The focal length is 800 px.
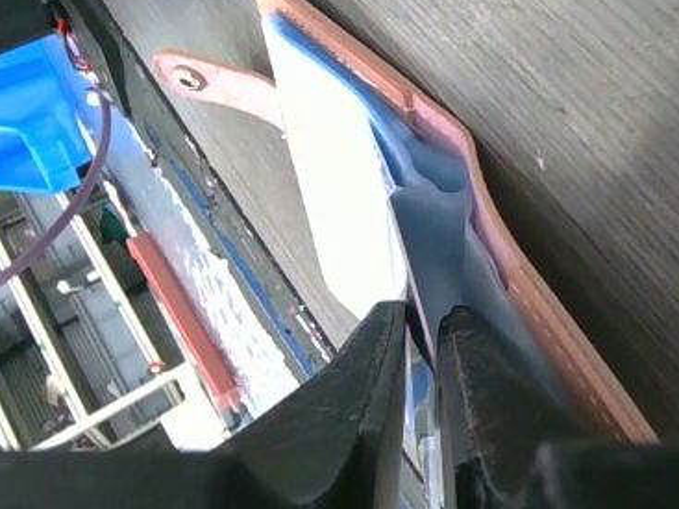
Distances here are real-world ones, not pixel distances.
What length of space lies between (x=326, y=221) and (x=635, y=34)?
110 mm

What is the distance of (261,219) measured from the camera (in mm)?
336

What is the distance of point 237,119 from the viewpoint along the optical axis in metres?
0.286

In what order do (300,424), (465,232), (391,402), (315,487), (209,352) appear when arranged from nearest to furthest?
(315,487)
(300,424)
(391,402)
(465,232)
(209,352)

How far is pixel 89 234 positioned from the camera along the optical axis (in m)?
4.514

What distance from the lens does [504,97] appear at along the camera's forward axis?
4.70 inches

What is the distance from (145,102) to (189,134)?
0.078m

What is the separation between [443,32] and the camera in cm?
12.6

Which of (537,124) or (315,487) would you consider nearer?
(315,487)

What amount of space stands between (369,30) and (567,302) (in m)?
0.063

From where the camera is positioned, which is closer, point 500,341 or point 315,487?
point 315,487

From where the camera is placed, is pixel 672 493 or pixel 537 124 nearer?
pixel 672 493

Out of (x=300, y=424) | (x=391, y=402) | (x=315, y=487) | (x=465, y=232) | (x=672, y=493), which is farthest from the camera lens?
(x=465, y=232)

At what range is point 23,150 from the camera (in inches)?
37.74

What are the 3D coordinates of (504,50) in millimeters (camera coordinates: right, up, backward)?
(24, 29, -113)

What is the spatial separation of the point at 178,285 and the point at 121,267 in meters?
3.744

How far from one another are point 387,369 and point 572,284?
0.038 meters

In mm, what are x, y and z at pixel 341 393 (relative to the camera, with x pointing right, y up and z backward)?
(1, -17, -99)

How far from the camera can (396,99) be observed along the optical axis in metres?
0.145

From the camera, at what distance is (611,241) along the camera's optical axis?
0.370 ft

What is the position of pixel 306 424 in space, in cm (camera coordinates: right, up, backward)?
(-0.3, -1.8, -8.9)

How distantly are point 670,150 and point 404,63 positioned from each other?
64 mm

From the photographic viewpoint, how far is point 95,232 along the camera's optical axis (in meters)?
4.569
